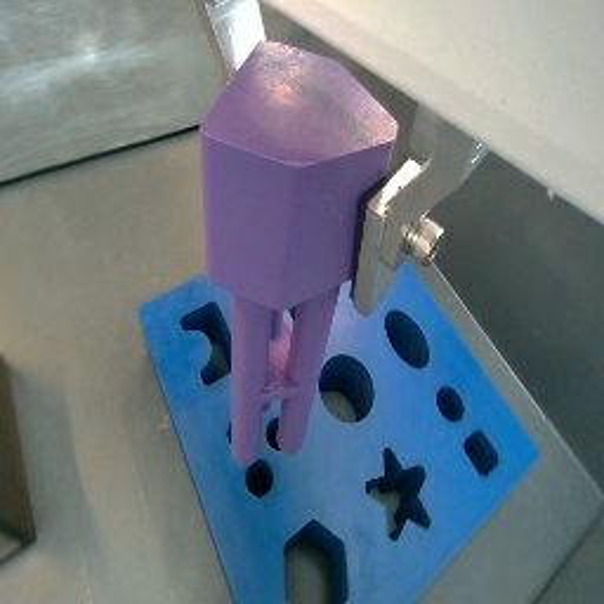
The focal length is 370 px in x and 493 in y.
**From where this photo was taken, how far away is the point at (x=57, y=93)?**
roughly 0.397 m

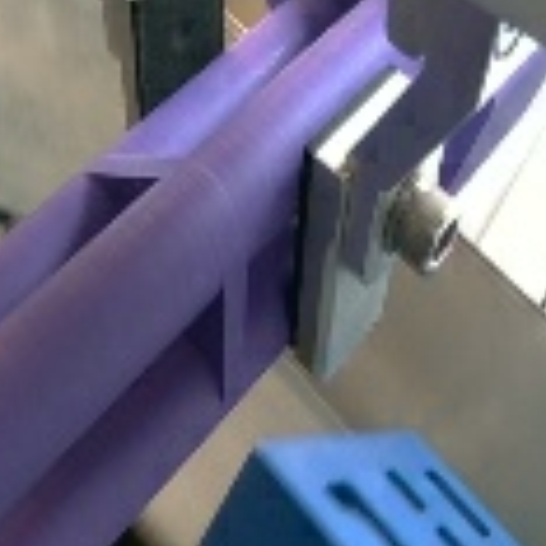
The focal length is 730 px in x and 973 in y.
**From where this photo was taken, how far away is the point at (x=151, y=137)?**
roughly 0.125 m

